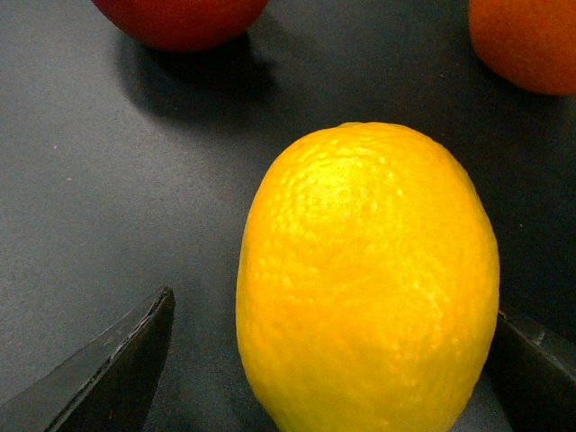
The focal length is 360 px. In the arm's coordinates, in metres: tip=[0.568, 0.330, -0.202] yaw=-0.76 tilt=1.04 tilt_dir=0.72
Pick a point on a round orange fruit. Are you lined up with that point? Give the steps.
Round orange fruit: at (531, 40)
Spot straight below the gripper: (316, 300)
Error right in the image ≈ 0.085 m
Error up in the image ≈ 0.105 m
Image right, in the arm's axes = (cos(yaw), sin(yaw)) = (cos(-0.76), sin(-0.76)) = (0.725, -0.689)
Image up, in the arm's axes = (-sin(yaw), cos(yaw)) = (0.689, 0.725)
Move = error right × image right + error up × image up = 0.085 × (0.725, -0.689) + 0.105 × (0.689, 0.725) = (0.134, 0.018) m
Goal = tip + move = (0.568, 0.330) + (0.134, 0.018) = (0.702, 0.348) m
Distance to move = √(0.134² + 0.018²) = 0.135 m
Lined up (within 0.02 m)? 0.135 ≥ 0.02, so no
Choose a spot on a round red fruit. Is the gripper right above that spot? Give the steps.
Round red fruit: at (181, 18)
Spot straight below the gripper: (316, 300)
Error right in the image ≈ -0.051 m
Error up in the image ≈ 0.091 m
Image right, in the arm's axes = (cos(yaw), sin(yaw)) = (cos(-0.76), sin(-0.76)) = (0.725, -0.689)
Image up, in the arm's axes = (-sin(yaw), cos(yaw)) = (0.689, 0.725)
Move = error right × image right + error up × image up = -0.051 × (0.725, -0.689) + 0.091 × (0.689, 0.725) = (0.026, 0.101) m
Goal = tip + move = (0.568, 0.330) + (0.026, 0.101) = (0.594, 0.431) m
Distance to move = √(0.026² + 0.101²) = 0.104 m
Lined up (within 0.02 m)? 0.104 ≥ 0.02, so no
